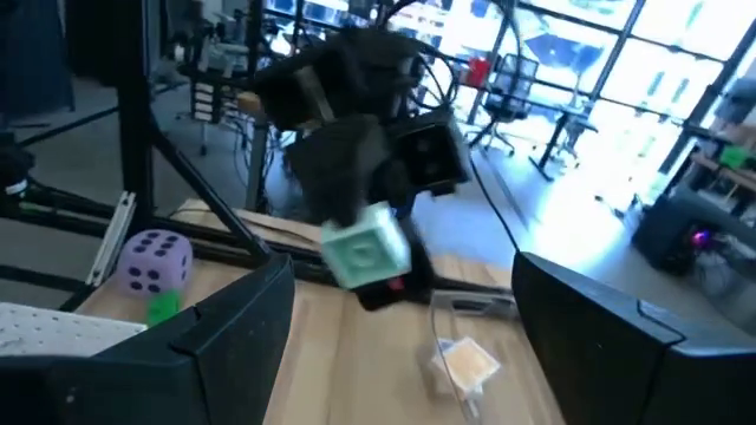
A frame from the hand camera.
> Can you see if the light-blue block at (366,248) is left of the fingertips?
Yes
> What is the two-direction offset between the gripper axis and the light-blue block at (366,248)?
Left by 15 millimetres, down by 21 millimetres
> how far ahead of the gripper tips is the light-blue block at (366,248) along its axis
61 millimetres
